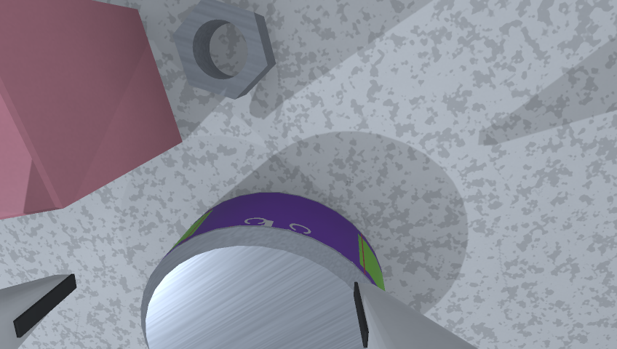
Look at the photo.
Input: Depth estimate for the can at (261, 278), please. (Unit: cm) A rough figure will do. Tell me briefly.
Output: 10 cm.
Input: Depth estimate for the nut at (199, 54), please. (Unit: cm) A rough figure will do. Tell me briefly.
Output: 11 cm.
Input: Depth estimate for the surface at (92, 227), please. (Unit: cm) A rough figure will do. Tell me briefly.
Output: 15 cm.
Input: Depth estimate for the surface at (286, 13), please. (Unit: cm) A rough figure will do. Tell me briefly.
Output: 11 cm.
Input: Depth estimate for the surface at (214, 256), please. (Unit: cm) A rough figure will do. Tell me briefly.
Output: 10 cm.
